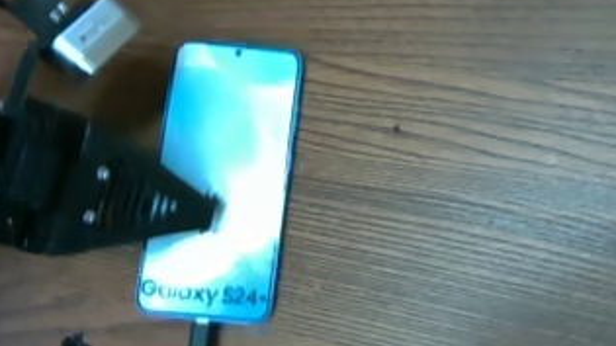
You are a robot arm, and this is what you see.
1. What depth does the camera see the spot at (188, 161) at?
About 38.6 cm
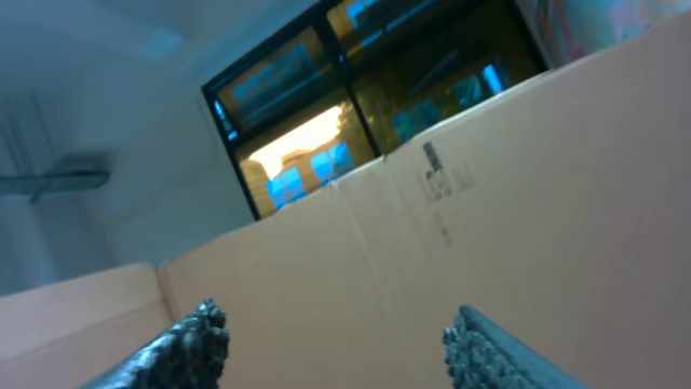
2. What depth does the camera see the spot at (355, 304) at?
About 88.0 cm
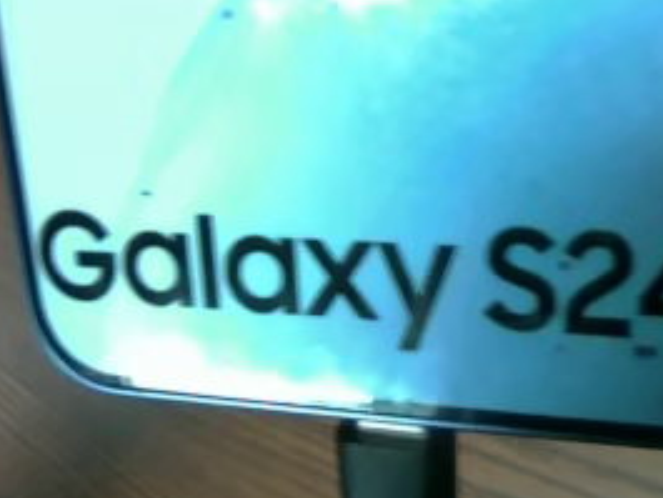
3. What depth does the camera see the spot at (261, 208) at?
About 7.2 cm
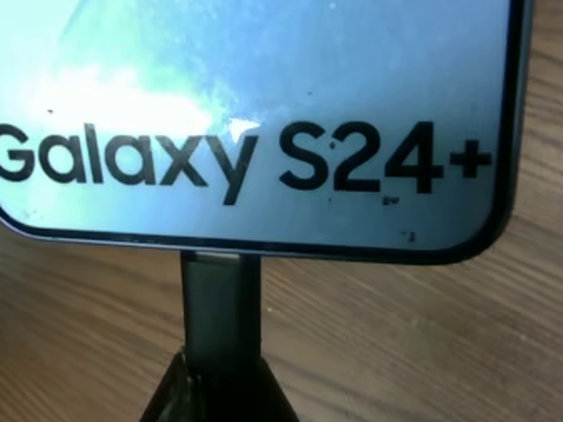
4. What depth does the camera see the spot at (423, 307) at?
About 24.5 cm
